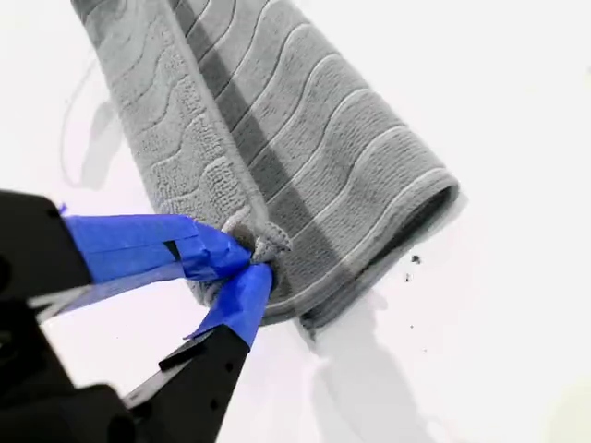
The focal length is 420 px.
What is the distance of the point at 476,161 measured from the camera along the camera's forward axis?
0.17 m

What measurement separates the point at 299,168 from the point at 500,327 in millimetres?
101

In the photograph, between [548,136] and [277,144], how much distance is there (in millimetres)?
109

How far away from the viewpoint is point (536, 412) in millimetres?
146

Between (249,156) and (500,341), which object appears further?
(249,156)

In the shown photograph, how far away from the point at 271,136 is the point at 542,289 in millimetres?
128

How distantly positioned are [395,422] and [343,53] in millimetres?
169

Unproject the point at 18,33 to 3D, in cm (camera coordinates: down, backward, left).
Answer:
(-19.2, -42.5, 28.7)

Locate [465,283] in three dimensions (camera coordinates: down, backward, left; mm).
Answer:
(24, -162, -65)

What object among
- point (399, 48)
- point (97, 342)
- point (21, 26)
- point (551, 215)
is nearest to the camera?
point (551, 215)

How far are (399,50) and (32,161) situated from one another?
32.8cm

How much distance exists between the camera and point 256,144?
0.20 metres

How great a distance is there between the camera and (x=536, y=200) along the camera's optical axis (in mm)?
152

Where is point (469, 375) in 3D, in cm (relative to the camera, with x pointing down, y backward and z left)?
(5.8, -15.9, -6.5)

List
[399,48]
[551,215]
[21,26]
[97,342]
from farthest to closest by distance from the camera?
[21,26], [97,342], [399,48], [551,215]

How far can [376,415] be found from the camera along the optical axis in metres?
0.18

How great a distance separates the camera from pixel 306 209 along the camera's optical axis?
18.0cm

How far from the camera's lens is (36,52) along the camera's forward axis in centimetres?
39.2

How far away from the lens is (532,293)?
150 millimetres

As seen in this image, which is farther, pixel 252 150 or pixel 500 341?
pixel 252 150

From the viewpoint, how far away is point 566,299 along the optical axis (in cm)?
14.4

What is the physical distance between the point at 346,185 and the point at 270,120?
56 millimetres

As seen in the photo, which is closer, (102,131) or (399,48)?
(399,48)
